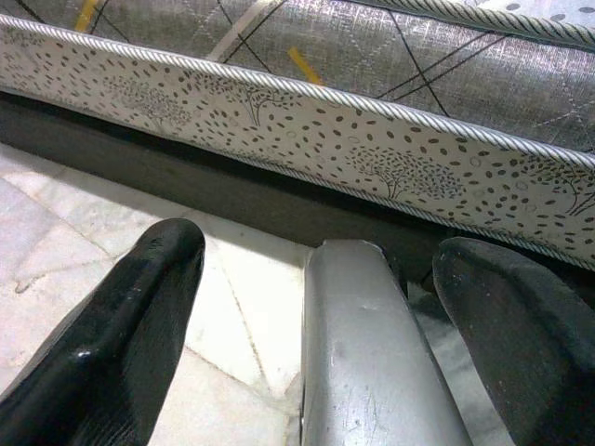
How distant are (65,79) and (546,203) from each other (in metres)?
0.52

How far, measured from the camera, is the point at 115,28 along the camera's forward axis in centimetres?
35.3

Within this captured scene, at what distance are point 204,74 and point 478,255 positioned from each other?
0.31 meters

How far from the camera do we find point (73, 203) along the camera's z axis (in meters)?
0.67

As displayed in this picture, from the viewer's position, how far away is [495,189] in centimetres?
30.3

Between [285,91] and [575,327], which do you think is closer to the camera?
[575,327]

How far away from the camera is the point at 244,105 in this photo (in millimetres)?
350

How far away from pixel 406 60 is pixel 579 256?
0.813 ft

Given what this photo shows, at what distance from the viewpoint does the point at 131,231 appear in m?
0.64

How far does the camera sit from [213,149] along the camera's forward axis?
17.96 inches

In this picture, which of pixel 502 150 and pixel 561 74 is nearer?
pixel 561 74

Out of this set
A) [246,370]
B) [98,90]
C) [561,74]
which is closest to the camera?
[561,74]

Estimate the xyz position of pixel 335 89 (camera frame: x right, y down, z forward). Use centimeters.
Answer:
(2.8, -10.3, 28.8)

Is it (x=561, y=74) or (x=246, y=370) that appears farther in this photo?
(x=246, y=370)

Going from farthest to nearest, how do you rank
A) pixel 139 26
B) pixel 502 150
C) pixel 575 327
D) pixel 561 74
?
pixel 139 26
pixel 502 150
pixel 561 74
pixel 575 327

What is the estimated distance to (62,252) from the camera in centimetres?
63.3

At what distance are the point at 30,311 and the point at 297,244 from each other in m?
0.44

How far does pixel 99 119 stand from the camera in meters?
0.54

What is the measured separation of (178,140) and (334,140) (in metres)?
0.23

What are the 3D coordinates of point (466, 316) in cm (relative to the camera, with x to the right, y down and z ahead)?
(3.9, 2.2, 8.9)

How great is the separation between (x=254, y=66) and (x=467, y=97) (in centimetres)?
16.6

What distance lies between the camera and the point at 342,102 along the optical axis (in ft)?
0.94

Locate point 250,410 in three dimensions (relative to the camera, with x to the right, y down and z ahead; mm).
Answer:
(-65, 249, 504)
